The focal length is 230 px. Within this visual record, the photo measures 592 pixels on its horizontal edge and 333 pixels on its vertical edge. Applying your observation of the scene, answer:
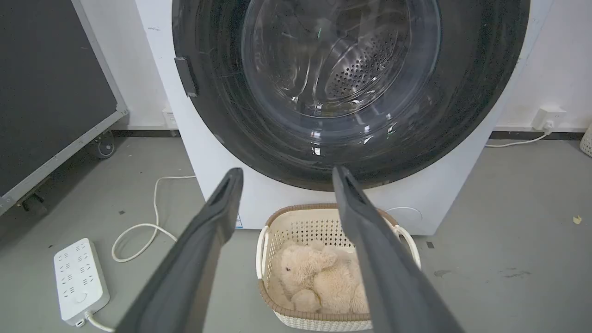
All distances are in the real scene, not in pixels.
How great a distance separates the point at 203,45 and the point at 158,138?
0.970 meters

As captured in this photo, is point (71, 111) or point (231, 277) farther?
point (71, 111)

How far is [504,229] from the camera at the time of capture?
0.636 m

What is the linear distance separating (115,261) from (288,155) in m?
0.594

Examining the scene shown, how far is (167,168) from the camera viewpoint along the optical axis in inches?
36.76

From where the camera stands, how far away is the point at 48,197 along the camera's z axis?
0.819 meters

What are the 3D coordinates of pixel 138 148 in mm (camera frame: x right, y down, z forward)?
(-752, -59, 1069)

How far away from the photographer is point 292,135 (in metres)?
0.448

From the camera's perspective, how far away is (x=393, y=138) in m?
0.411

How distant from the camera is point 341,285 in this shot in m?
0.432

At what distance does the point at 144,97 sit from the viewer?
1016 mm

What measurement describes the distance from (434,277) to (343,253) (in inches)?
9.76

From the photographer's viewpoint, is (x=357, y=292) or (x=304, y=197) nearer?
(x=357, y=292)

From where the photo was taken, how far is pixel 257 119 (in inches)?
16.39

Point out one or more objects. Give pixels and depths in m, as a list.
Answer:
- washer (256,191): 0.537 m
- door (259,138): 0.418 m

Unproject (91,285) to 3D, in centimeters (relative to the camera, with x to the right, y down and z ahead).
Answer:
(-49.8, 30.6, 52.7)

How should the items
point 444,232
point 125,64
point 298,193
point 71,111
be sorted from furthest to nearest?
1. point 125,64
2. point 71,111
3. point 444,232
4. point 298,193

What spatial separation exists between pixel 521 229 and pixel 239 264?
0.812 m
